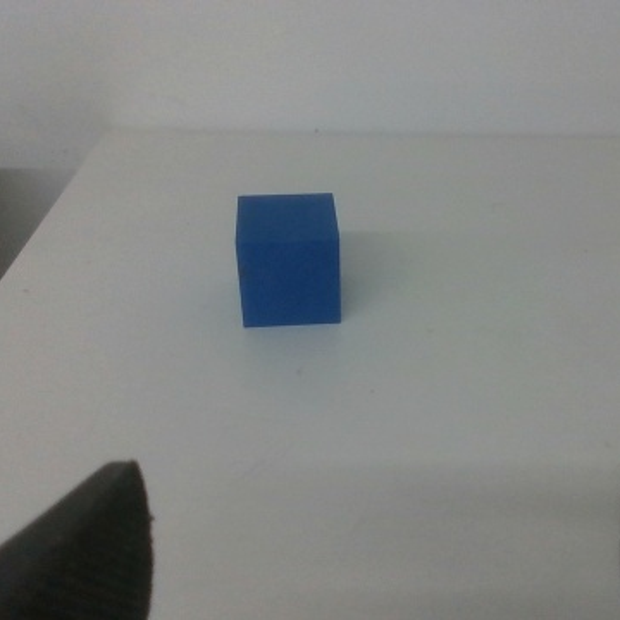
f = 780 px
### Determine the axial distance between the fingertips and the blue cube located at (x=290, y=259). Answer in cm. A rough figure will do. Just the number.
26

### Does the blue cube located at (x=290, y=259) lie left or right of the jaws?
left

